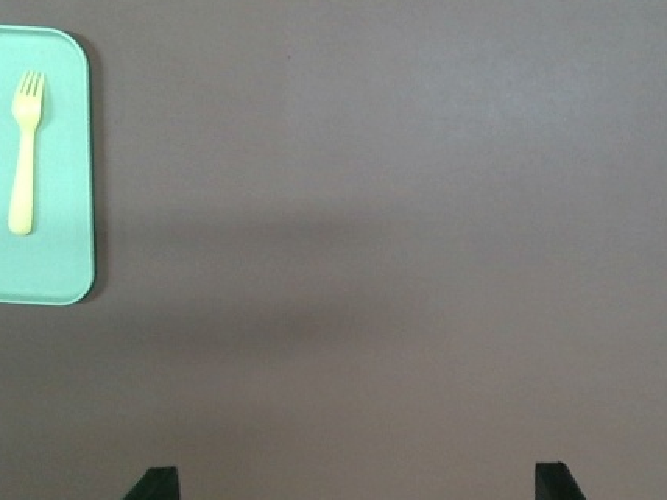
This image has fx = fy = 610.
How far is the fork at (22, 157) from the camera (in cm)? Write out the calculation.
Physical size: about 15.7 cm
Opposite edges: (15, 234), (30, 71)
Apparent size = sqrt((30 - 15)^2 + (234 - 71)^2) = 164 px
Distance = focal length * physical size / apparent size = 610 * 15.7 / 164 = 58.4 cm
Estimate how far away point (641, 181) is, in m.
0.59
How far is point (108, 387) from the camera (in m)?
0.62
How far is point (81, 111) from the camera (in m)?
0.57
